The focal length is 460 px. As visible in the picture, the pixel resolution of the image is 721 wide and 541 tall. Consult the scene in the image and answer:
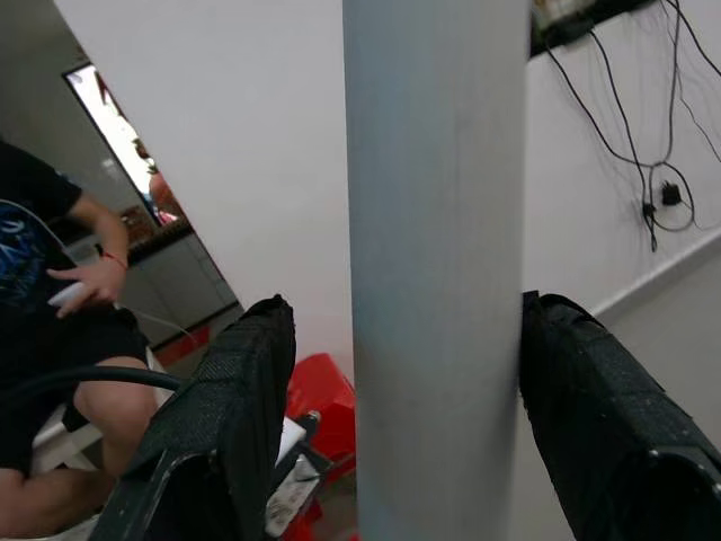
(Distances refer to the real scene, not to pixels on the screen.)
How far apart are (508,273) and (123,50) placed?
3.287ft

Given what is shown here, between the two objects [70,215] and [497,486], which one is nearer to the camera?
[497,486]

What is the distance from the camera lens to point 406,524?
9.1cm

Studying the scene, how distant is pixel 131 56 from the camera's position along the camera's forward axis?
869mm

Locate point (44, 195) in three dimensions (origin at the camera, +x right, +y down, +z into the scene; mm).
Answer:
(-633, -141, 913)

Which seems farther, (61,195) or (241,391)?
(61,195)

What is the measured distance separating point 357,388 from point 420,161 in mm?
50

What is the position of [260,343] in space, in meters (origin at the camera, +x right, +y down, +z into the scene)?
(-0.018, 0.014, 0.085)

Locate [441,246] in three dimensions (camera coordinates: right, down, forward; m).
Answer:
(0.014, -0.003, 0.080)

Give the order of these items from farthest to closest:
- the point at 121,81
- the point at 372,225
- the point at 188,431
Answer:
the point at 121,81
the point at 372,225
the point at 188,431

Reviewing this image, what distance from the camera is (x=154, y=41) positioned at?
870 millimetres

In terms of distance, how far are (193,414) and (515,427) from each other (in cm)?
6.5

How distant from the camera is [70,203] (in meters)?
0.947

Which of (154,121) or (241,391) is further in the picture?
(154,121)

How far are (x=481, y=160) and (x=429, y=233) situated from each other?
0.015 meters

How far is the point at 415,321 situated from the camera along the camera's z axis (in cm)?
8.4

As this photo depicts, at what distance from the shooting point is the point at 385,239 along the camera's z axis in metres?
0.084

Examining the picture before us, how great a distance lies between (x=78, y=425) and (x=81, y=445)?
0.136 feet

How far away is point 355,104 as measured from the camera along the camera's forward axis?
85mm

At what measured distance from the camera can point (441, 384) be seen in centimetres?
8.5

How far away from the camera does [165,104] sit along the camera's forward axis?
35.42 inches

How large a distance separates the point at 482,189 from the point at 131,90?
98.6 cm

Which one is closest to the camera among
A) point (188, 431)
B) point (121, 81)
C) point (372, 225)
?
point (188, 431)
